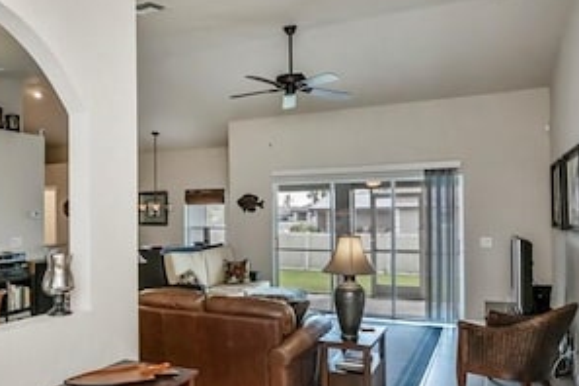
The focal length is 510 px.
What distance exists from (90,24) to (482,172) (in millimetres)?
5670

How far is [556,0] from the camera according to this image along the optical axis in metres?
4.73

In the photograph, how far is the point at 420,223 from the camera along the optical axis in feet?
23.4

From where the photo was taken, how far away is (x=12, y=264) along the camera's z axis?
18.0 ft

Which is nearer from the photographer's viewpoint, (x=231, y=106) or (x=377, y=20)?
(x=377, y=20)

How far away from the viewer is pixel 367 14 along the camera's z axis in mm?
4394

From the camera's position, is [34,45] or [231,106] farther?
[231,106]

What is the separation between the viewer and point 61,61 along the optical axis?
2.12 meters

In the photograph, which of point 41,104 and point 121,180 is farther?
point 41,104

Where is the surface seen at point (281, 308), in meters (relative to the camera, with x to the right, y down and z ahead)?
(-0.07, 0.82, 3.57)

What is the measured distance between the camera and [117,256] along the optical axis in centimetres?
237

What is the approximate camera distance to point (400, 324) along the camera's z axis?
6994 mm

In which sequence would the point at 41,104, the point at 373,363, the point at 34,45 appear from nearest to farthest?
the point at 34,45 < the point at 373,363 < the point at 41,104

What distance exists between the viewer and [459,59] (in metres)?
5.93

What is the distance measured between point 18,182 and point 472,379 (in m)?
5.24

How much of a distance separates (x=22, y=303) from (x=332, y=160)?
4562 mm

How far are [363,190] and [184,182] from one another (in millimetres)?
3519

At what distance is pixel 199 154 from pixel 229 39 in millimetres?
4395

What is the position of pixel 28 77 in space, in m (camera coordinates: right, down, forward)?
(-2.90, -1.28, 5.38)

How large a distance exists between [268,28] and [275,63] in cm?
124

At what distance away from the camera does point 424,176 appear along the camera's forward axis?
23.3ft

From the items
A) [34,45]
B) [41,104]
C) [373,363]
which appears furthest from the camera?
[41,104]

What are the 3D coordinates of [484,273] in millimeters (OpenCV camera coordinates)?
(2419, 1050, 6853)
